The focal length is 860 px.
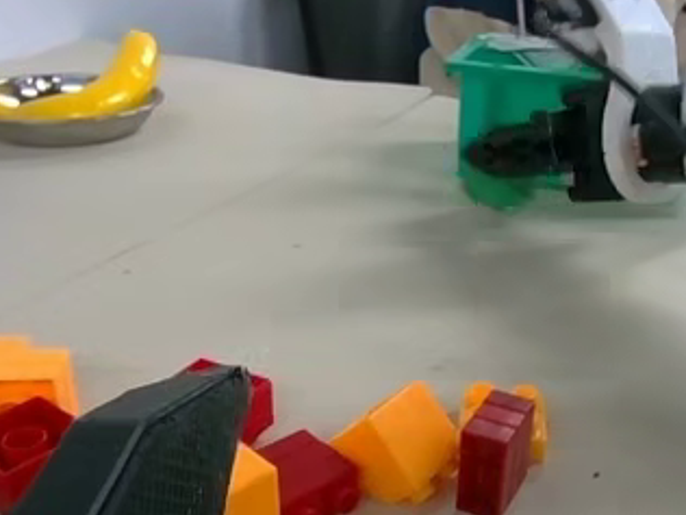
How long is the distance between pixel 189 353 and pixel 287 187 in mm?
214

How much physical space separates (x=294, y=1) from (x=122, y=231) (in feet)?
2.31

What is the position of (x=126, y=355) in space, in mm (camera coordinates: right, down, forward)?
(-87, 41, 365)

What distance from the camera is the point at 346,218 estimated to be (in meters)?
0.51

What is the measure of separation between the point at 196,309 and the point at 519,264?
0.17 metres

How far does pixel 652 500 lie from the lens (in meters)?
0.28

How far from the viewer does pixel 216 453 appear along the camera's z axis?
9.3 cm

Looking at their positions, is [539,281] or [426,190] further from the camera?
[426,190]

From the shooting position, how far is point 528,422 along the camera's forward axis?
0.28 m

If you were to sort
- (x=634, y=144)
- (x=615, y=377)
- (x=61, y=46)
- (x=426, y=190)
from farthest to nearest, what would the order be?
(x=61, y=46)
(x=426, y=190)
(x=634, y=144)
(x=615, y=377)

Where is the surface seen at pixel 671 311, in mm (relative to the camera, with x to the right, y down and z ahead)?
(161, 26, 403)

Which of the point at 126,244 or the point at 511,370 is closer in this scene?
the point at 511,370

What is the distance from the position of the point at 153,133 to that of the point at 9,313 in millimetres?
299

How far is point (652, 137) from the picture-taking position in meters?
0.42

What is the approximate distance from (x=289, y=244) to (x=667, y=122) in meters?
0.21

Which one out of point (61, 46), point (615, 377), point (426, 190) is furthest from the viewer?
point (61, 46)

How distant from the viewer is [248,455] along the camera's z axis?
0.827ft

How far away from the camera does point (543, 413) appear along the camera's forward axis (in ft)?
1.03

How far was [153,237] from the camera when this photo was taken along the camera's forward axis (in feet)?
1.59

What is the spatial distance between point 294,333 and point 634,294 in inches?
6.84

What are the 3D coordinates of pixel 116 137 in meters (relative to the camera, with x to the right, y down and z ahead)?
(-0.160, -0.084, 0.657)

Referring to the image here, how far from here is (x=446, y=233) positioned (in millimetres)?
492

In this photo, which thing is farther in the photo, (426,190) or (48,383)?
(426,190)
